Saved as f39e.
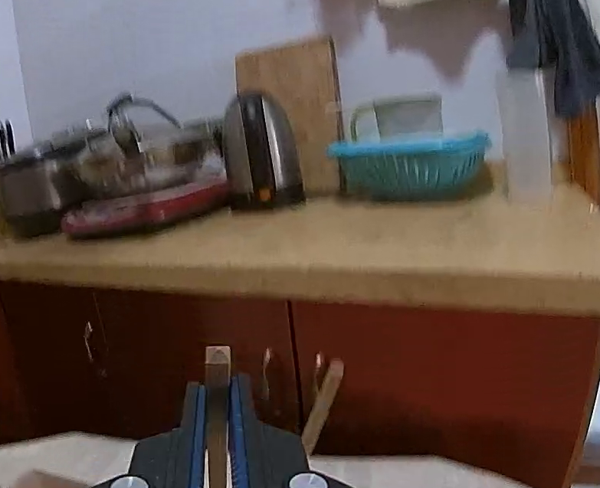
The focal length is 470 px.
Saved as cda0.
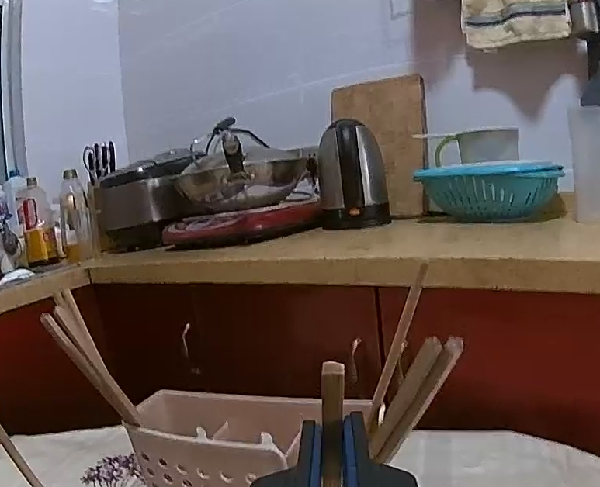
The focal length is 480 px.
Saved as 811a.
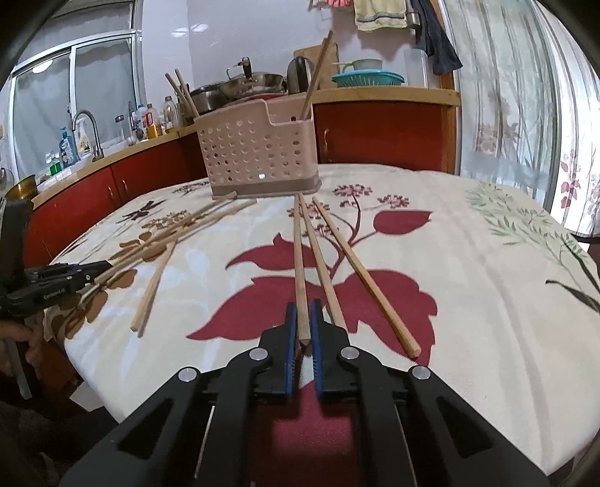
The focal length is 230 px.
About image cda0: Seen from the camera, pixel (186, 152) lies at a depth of 1288 millimeters.
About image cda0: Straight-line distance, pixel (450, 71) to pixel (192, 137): 880 millimeters.
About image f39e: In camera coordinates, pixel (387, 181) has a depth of 788 millimeters.
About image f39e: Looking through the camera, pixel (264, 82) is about 1063 millimeters away.
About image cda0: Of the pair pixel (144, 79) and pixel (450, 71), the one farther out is pixel (144, 79).
